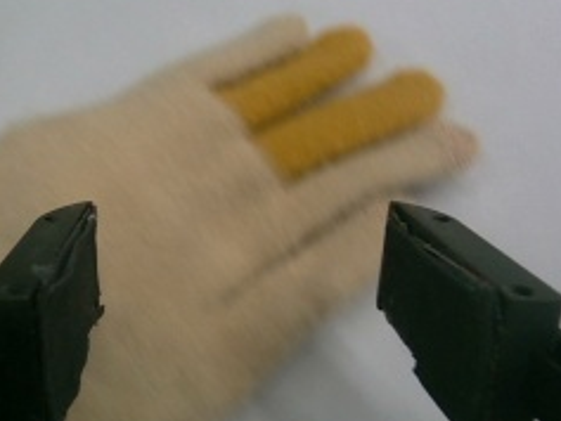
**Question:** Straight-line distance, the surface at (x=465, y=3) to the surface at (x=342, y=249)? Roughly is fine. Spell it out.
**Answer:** one hundred twenty-three millimetres

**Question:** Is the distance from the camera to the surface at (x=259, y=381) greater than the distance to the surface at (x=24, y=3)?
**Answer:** no

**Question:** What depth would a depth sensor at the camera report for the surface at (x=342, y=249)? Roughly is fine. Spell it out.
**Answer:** one hundred forty-four millimetres

